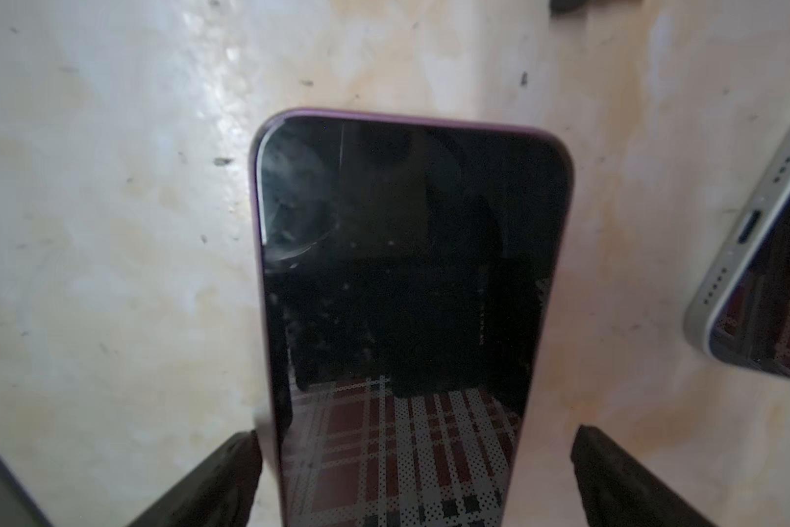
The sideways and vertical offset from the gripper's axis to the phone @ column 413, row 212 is 0 cm to the left and 6 cm up.
